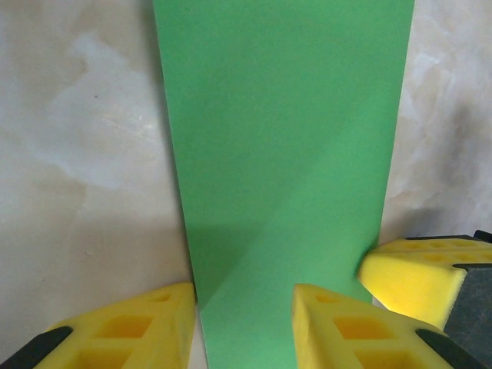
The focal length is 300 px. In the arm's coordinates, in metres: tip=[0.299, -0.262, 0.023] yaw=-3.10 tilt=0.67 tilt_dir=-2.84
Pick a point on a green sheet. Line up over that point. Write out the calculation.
Green sheet: pixel (282, 88)
Spot straight below the gripper: (229, 285)
Offset right in the picture ≈ 0.018 m
Offset up in the picture ≈ 0.062 m
Picture right, in the arm's axes = (cos(yaw), sin(yaw)) = (cos(-3.10), sin(-3.10)) = (-0.999, -0.042)
Picture up, in the arm's axes = (-sin(yaw), cos(yaw)) = (0.042, -0.999)
Move = offset right * picture right + offset up * picture up = 0.018 * (-0.999, -0.042) + 0.062 * (0.042, -0.999) = (-0.015, -0.063) m
Goal = tip + move = (0.299, -0.262) + (-0.015, -0.063) = (0.284, -0.325) m
Length of the move = sqrt((-0.015)^2 + (-0.063)^2) = 0.065 m
Already lined up (within 0.02 m)? 0.065 >= 0.02, so no
